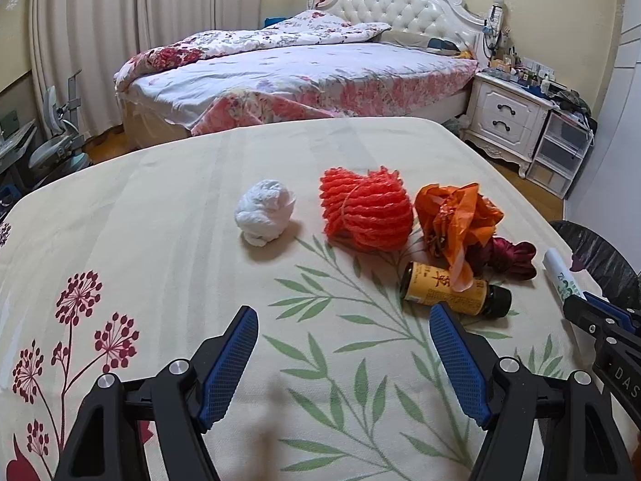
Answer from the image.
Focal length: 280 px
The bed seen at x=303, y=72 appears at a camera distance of 66 centimeters.
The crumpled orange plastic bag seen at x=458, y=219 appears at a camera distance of 13 centimeters.
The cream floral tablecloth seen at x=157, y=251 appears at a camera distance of 18 centimeters.
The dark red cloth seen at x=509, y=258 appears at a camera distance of 17 centimeters.
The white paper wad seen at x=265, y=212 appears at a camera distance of 18 centimeters.
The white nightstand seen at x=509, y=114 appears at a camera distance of 142 centimeters.
